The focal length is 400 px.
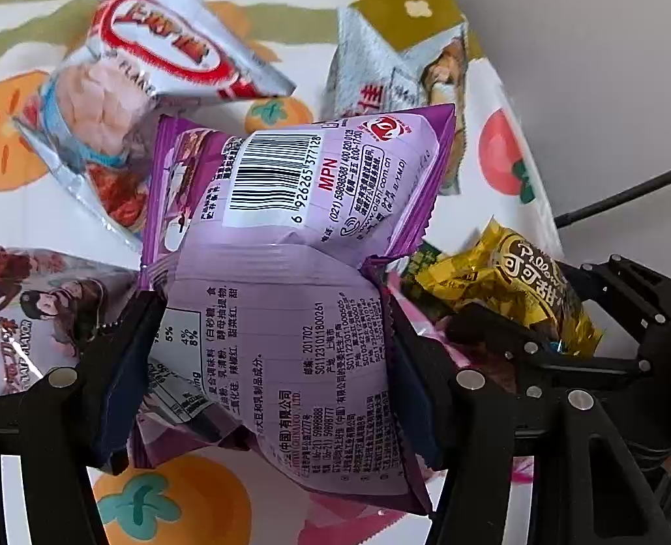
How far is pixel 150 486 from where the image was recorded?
0.554 ft

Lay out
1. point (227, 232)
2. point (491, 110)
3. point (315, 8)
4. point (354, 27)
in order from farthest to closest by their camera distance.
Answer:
point (315, 8) > point (491, 110) > point (354, 27) > point (227, 232)

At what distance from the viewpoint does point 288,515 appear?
191 mm

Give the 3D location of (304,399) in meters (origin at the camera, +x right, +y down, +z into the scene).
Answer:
(-0.006, 0.027, 0.083)

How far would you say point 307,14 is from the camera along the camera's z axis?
0.500 meters

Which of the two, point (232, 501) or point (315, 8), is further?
point (315, 8)

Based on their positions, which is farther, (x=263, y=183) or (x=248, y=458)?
(x=248, y=458)

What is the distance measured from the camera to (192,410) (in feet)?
0.296

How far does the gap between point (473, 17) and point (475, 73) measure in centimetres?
69.9

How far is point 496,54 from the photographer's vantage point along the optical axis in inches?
30.42

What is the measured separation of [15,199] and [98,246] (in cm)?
5.8

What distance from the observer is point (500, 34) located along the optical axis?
74.3 cm

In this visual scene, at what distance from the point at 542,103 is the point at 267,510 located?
0.836m

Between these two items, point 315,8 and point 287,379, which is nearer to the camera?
point 287,379

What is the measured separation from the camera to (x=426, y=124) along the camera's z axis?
11.0cm

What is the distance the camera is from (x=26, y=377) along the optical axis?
0.313 feet

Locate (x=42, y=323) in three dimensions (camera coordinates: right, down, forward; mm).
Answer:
(-98, 22, 111)

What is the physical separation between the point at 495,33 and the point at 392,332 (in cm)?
92.7

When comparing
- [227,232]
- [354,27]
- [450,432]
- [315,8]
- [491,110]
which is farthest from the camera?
[315,8]

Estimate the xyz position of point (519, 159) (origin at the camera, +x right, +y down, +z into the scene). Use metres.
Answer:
(0.140, -0.077, 0.271)

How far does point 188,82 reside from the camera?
0.137 meters

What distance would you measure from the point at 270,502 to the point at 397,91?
0.722 feet

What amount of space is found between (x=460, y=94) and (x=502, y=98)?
0.116 metres
